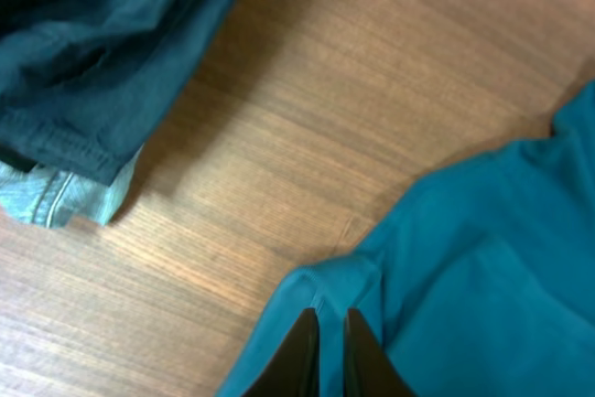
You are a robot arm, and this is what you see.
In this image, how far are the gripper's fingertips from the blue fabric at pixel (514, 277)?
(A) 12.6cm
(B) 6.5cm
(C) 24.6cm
C
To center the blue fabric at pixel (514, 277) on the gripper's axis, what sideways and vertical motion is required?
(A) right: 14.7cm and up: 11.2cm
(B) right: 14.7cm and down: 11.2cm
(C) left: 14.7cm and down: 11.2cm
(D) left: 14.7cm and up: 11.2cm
B
